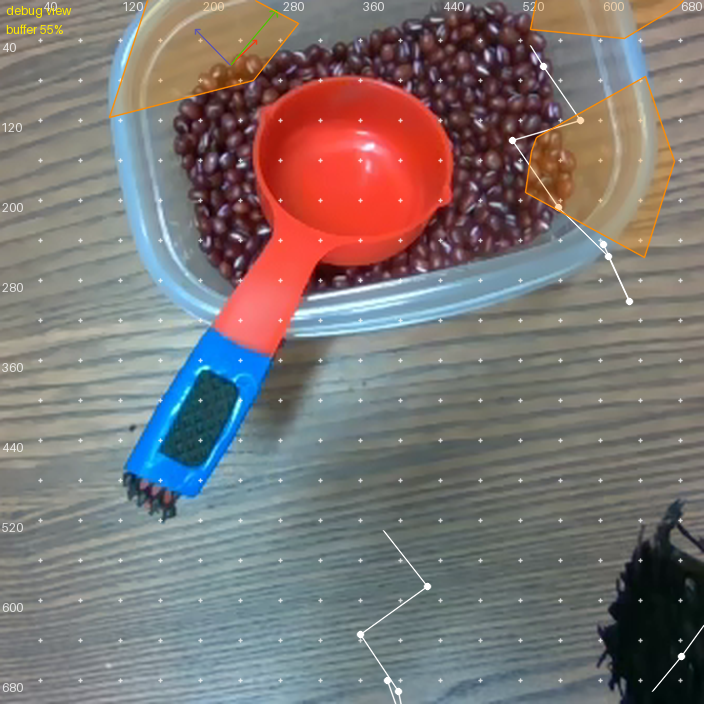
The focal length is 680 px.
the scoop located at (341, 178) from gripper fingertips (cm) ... 16.9
